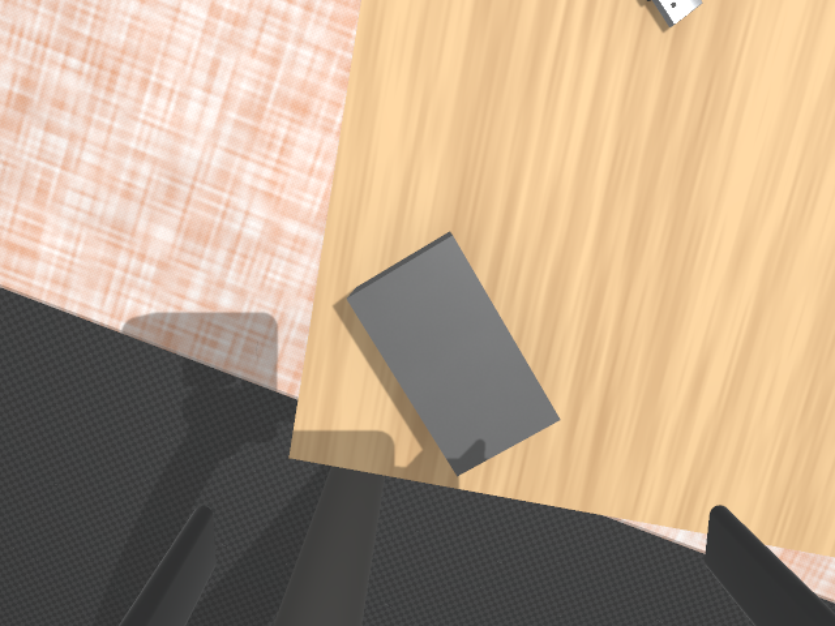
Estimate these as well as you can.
> Gripper-frame vertical error to the point at column 119, row 140? In cm, please. Roughly is fine. Return JSON. Positive means down.
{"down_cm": -8}
> As viewed from the wrist camera, by how much is the point at column 184, row 76 above or below the gripper's line? In cm, please. Roughly is fine. Return JSON. Count down as positive.
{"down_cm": -10}
> If the hand keeps moving straight where it points, how far until the fingertips are level with the block seen at column 453, row 355? In cm, please. Roughly is fine. Return JSON.
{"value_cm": 11}
> Along the approach axis only, how far from the fingertips to the point at column 354, row 365? In cm, please. Roughly is fine. Return JSON.
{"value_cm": 14}
> What's the remaining forward stroke to the point at column 119, row 140? In cm, please. Roughly is fine. Return JSON.
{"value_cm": 15}
